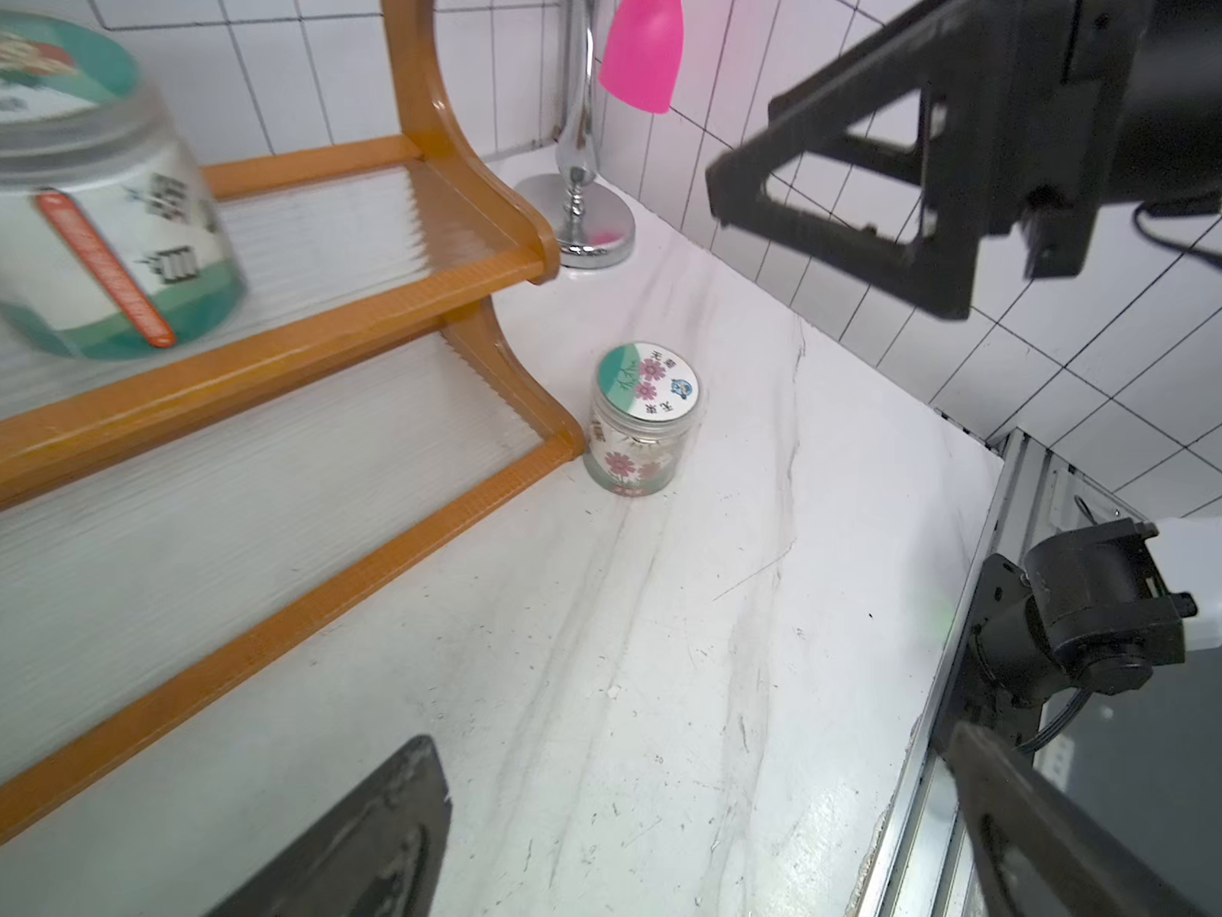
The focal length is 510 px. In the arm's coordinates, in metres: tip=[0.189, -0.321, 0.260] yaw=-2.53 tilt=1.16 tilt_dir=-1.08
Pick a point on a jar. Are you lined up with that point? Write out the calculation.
Jar: at (644, 393)
Where the gripper would land if it went straight down: (566, 852)
Error right in the image ≈ 0.012 m
Error up in the image ≈ 0.242 m
Image right, in the arm's axes = (cos(yaw), sin(yaw)) = (cos(-2.53), sin(-2.53)) = (-0.819, -0.574)
Image up, in the arm's axes = (-sin(yaw), cos(yaw)) = (0.574, -0.819)
Move = error right × image right + error up × image up = 0.012 × (-0.819, -0.574) + 0.242 × (0.574, -0.819) = (0.129, -0.205) m
Goal = tip + move = (0.189, -0.321) + (0.129, -0.205) = (0.318, -0.526) m
Length of the move = √(0.129² + (-0.205)²) = 0.242 m
Lined up (within 0.02 m)? 0.242 ≥ 0.02, so no
